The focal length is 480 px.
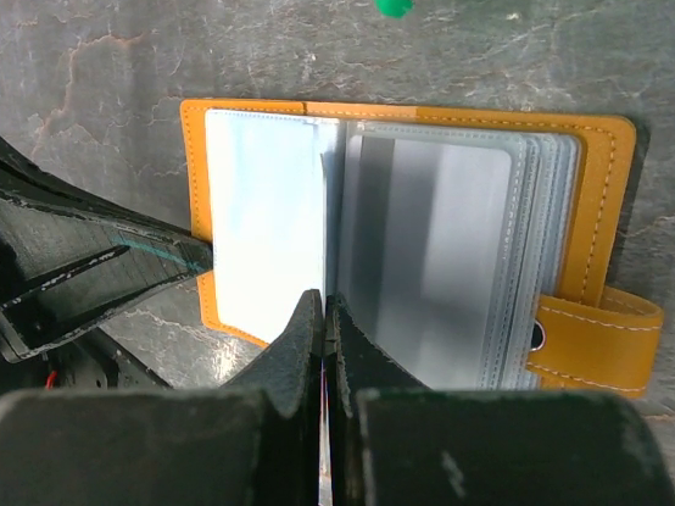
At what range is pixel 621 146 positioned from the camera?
11.4 cm

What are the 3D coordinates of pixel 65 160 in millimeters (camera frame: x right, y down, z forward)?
(-178, -60, 306)

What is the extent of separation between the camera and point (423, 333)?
5.68 inches

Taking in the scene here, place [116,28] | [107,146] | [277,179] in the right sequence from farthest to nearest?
1. [107,146]
2. [116,28]
3. [277,179]

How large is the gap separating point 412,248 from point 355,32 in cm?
7.5

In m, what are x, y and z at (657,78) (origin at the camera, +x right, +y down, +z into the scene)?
(0.074, -0.040, 0.110)

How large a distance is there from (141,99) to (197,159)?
2.66 inches

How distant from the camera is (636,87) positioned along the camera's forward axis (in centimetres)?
11.3

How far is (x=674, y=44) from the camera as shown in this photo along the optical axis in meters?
0.107

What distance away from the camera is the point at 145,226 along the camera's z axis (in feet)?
0.642

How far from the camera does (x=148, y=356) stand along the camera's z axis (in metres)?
0.281

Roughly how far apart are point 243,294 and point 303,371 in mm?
115

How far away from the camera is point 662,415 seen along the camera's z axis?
0.401 feet

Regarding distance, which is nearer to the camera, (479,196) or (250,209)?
(479,196)

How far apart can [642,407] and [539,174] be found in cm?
6.7

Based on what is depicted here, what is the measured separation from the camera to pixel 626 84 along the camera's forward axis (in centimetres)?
11.4

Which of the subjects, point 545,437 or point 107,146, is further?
point 107,146
